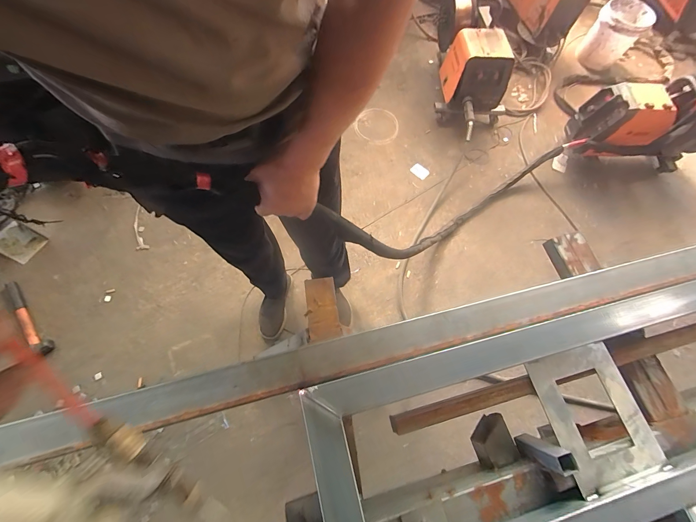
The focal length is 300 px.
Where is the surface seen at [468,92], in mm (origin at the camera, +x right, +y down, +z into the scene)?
(547, -763, 1361)

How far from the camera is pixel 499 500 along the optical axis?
1.137ft

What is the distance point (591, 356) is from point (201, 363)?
110.2 cm

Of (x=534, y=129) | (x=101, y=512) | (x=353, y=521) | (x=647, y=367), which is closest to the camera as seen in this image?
(x=101, y=512)

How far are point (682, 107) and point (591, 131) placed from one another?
33.0 centimetres

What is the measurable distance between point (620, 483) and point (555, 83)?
2052mm

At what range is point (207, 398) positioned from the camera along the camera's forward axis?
0.33m

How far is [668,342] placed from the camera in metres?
0.41

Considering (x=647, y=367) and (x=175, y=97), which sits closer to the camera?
(x=175, y=97)

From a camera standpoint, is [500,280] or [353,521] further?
[500,280]

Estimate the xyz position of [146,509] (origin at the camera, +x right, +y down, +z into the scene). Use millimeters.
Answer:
(-110, 136, 164)

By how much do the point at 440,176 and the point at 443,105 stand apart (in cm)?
37.2

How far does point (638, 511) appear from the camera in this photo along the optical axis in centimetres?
31.8

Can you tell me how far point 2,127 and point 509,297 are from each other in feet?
5.89

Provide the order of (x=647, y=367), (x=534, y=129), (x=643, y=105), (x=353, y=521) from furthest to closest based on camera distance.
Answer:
(x=534, y=129)
(x=643, y=105)
(x=647, y=367)
(x=353, y=521)

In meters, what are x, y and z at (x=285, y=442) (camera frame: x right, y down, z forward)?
(-0.211, 0.612, 1.011)

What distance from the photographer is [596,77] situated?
1654 millimetres

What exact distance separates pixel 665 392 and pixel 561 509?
22.3cm

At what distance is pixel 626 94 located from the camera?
1198 millimetres

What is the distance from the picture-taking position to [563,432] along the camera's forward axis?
353 mm

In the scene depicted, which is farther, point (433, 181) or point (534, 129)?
point (534, 129)

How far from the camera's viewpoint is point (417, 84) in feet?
5.39

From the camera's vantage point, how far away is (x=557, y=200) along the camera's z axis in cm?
142.5
